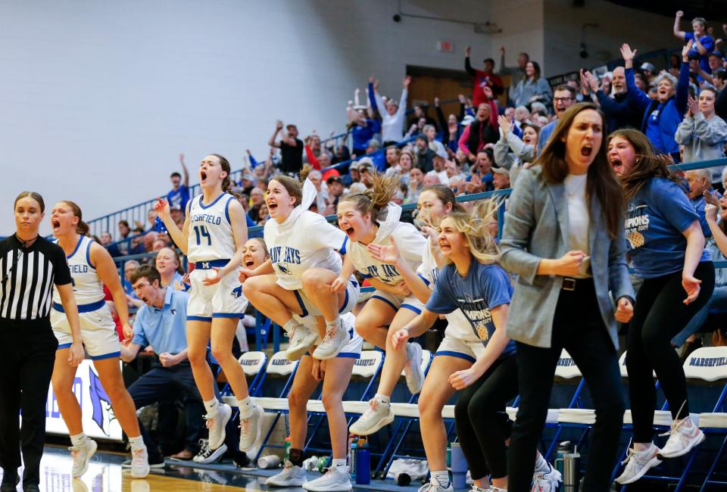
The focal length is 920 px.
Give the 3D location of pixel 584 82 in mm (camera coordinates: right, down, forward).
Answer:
(2416, -1786, 10102)

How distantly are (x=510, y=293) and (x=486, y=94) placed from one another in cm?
946

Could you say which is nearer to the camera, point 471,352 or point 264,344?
point 471,352

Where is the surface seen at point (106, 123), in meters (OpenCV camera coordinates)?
(-4.97, -2.38, 17.86)

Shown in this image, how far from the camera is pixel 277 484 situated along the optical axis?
633cm

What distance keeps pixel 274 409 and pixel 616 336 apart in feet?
13.9

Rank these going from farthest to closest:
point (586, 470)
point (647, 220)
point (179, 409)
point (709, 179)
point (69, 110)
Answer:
point (69, 110)
point (179, 409)
point (709, 179)
point (647, 220)
point (586, 470)

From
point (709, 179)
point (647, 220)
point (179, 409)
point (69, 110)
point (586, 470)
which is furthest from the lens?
point (69, 110)

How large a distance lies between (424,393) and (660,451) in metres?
1.26

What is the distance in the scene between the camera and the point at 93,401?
8.80 metres

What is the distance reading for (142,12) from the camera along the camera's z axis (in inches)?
728

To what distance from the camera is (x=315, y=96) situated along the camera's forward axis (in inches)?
795

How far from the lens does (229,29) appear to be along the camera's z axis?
1930 centimetres

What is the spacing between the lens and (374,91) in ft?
55.5

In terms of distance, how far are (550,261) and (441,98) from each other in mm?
18614

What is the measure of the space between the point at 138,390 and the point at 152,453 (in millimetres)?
656

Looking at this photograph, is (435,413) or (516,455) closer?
(516,455)

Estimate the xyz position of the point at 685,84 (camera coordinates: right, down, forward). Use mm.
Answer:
(3125, -1568, 8953)

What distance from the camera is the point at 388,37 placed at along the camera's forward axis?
20953 millimetres

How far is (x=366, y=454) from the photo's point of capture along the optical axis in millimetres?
6426

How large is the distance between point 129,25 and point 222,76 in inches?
82.2

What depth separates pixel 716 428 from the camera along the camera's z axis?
16.7 ft

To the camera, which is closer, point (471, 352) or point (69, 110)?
point (471, 352)
